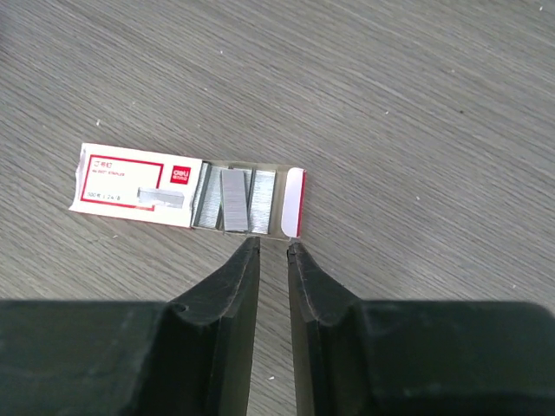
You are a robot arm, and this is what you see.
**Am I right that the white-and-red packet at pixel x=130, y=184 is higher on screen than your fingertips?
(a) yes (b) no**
a

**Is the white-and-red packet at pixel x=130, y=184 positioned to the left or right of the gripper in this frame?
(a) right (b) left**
b

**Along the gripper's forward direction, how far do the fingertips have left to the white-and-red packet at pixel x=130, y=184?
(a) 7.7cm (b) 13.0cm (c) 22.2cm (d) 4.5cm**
d

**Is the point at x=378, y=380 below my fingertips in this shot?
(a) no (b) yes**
b

